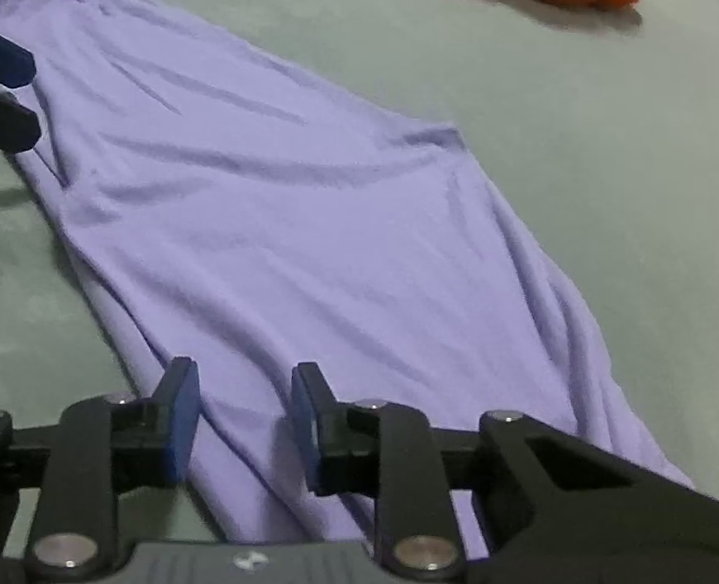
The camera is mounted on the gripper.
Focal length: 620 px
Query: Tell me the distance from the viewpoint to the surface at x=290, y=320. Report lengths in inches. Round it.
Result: 8
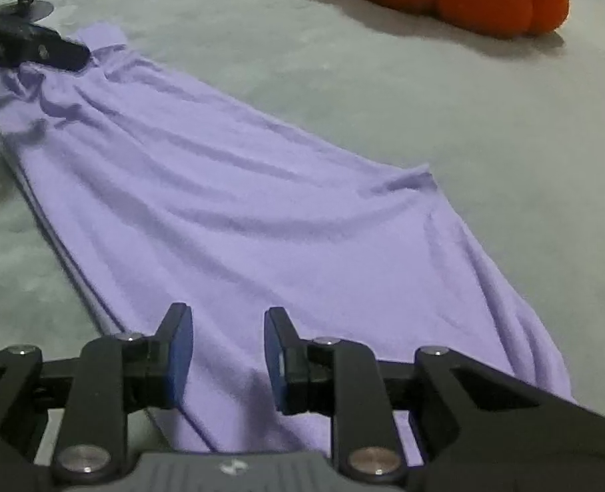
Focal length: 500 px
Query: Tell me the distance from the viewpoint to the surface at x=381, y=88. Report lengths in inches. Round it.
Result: 15
